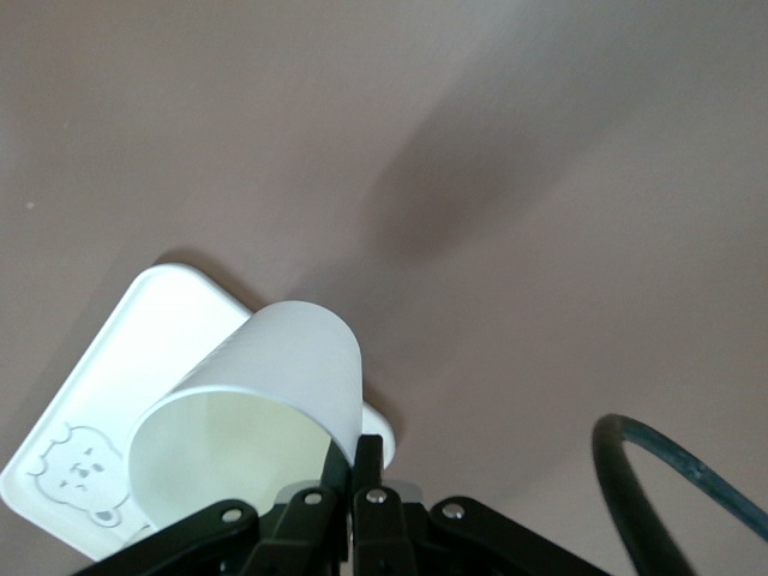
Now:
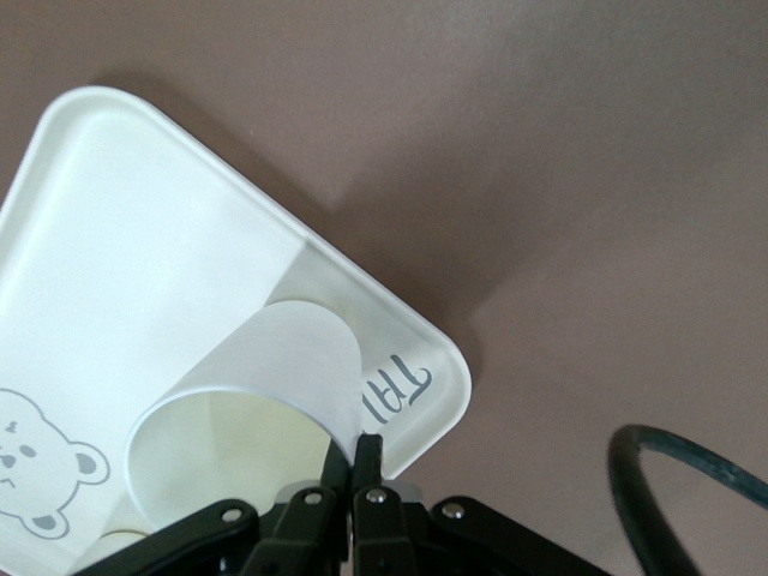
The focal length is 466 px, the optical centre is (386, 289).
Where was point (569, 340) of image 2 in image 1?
[458, 419]
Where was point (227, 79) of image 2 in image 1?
[247, 258]
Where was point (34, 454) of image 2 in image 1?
[102, 469]
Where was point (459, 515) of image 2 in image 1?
on the gripper
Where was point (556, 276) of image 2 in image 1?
[448, 382]
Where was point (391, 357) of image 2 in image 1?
hidden
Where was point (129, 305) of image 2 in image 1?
[176, 381]
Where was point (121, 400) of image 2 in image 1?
hidden
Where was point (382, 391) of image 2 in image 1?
hidden
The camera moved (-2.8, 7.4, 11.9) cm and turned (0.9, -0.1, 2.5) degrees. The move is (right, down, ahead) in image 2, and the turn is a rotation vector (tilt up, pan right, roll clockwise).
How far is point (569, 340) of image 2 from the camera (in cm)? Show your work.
Match in image 1: (458, 419)
Lens distortion: small
Without the rotation = (458, 419) rotated by (-0.9, 0.1, -2.5) degrees = (465, 424)
Disparity in x = 465 − 569 = -104 px
Pixels from centre = 465 − 386 = 79 px
Depth = (focal length × move right − pixels from centre × move ahead) ÷ disparity = (466 × (-2.8) − 79 × 11.9) ÷ (-104) = (-1304.8 − 940.1) ÷ (-104) = -2244.9 ÷ (-104) = 21.6 cm
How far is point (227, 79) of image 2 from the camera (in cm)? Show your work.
Match in image 1: (247, 258)
Lens distortion: small
Without the rotation = (247, 258) rotated by (-0.9, 0.1, -2.5) degrees = (247, 271)
Disparity in y = 271 − 79 = 192 px
Pixels from centre = 271 − 289 = -18 px
Depth = (focal length × move down − pixels from centre × move ahead) ÷ disparity = (466 × 7.4 − (-18) × 11.9) ÷ 192 = (3448.4 − (-214.2)) ÷ 192 = 3662.6 ÷ 192 = 19.1 cm
